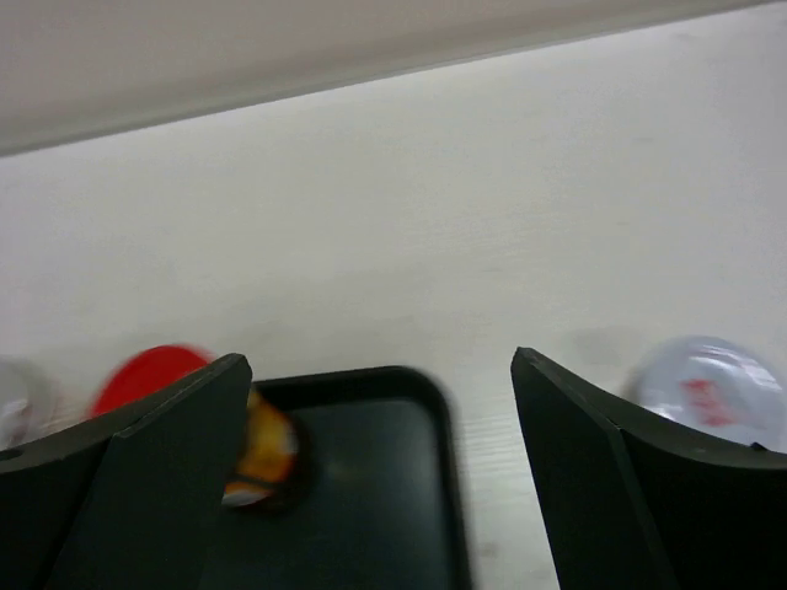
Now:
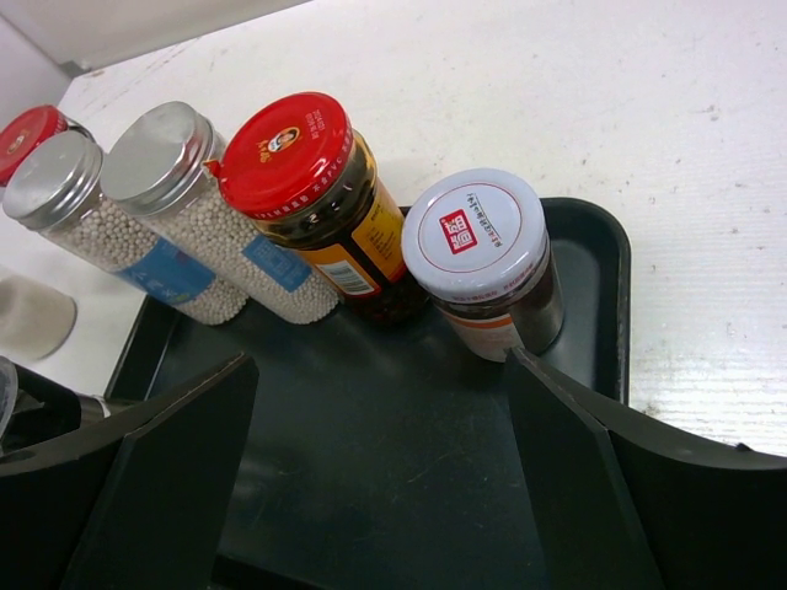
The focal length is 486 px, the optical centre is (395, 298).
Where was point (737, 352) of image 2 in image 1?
hidden
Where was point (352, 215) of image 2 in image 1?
hidden
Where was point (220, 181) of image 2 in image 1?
hidden
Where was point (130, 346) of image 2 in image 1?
out of view
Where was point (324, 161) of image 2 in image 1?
hidden
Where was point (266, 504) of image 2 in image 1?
out of view
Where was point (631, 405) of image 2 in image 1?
[474, 538]
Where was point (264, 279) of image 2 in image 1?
hidden
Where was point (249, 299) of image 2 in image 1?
hidden
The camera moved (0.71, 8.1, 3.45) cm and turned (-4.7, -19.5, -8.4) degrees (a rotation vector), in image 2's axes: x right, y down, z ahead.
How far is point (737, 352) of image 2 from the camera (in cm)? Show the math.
Same point in image 1: hidden, so can't triangulate
Depth ≈ 22.9 cm
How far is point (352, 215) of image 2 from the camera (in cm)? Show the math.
Same point in image 1: hidden, so can't triangulate
Depth ≈ 21.9 cm
